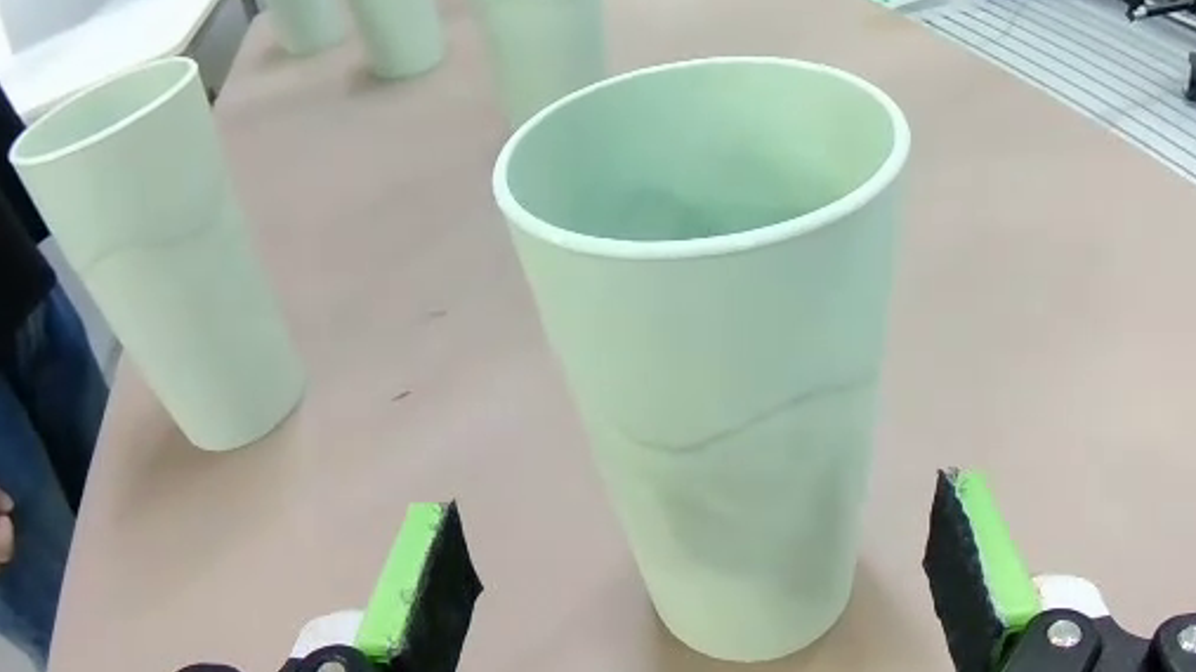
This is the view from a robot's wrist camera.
Would a ruler show the cup near [704, 208] as wider than 50 millimetres? Yes or no?
Yes.
how far away is the cup near [704, 208] from the camera in this shot
No need to be exact.
228 millimetres.
